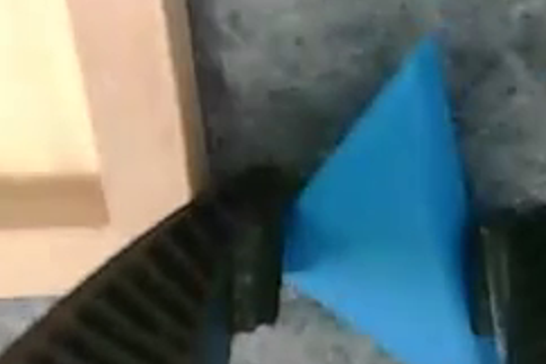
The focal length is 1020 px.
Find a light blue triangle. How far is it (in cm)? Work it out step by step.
Position in the image: (398, 211)
Endpoints: (283, 262), (472, 226)
Size in the image = sqrt((472 - 283)^2 + (262 - 226)^2) = 192 px
Actual size ≈ 2.2 cm
Distance = focal length * actual size / size in the image = 1020 * 2.2 / 192 = 11.7 cm
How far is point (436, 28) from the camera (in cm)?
11.4
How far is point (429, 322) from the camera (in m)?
0.118
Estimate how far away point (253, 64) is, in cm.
11.7
